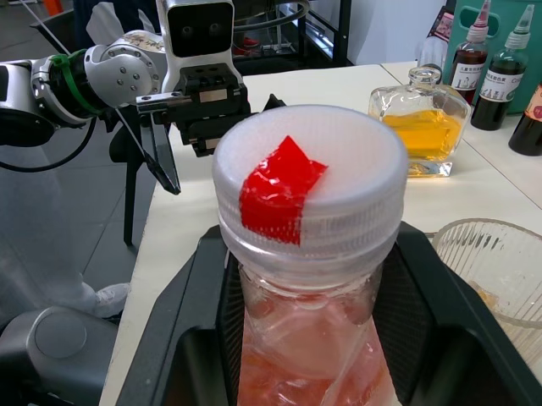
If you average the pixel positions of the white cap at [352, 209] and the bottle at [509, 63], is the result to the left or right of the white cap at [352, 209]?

right

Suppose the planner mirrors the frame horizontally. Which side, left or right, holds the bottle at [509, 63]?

left

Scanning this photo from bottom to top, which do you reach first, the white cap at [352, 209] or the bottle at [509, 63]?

the white cap

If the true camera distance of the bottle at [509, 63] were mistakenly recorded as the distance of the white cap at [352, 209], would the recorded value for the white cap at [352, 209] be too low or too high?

too high

